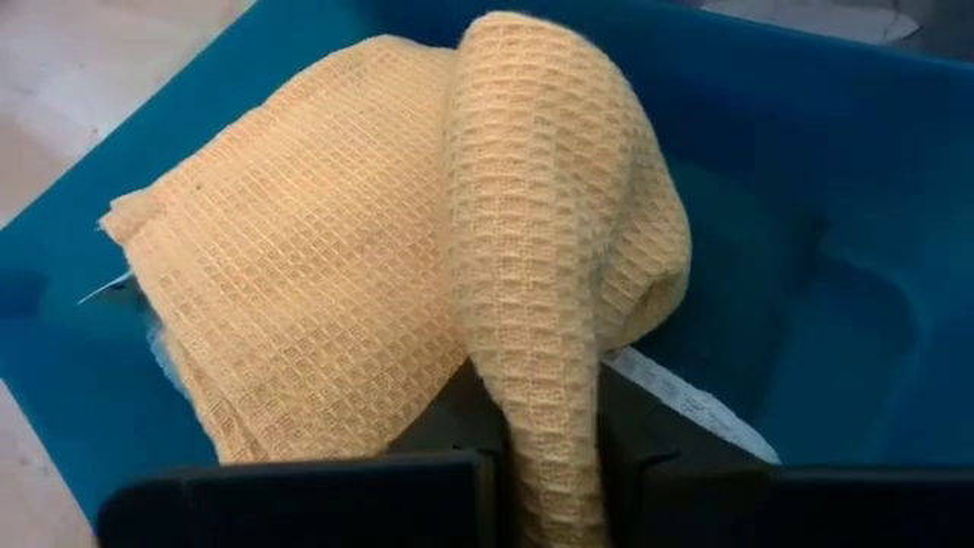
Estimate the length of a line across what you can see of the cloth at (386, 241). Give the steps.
Physical span ≈ 15.3 cm
Edge pixels: (157, 181), (666, 316)
Span in pixels = √((666 - 157)² + (316 - 181)²) = 527 px
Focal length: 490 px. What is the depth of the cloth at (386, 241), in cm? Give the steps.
Distance from the camera = focal length · physical span / span in pixels = 490 · 15.3 / 527 = 14.2 cm
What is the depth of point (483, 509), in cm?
3.6
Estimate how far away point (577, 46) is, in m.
0.091
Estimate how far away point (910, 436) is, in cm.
12.5
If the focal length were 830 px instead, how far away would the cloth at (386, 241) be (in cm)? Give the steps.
Distance from the camera = focal length · physical span / span in pixels = 830 · 15.3 / 527 = 24.1 cm
